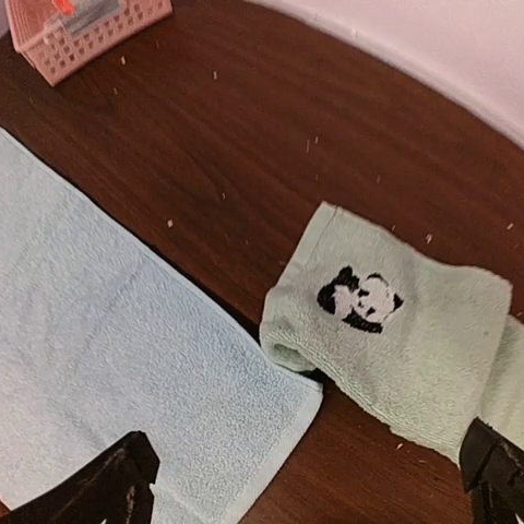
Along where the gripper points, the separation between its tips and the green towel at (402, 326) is 15.9 cm.
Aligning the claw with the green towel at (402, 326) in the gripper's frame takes 6.9 cm to the right and 6.3 cm down.
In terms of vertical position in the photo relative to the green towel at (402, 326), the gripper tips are further down.
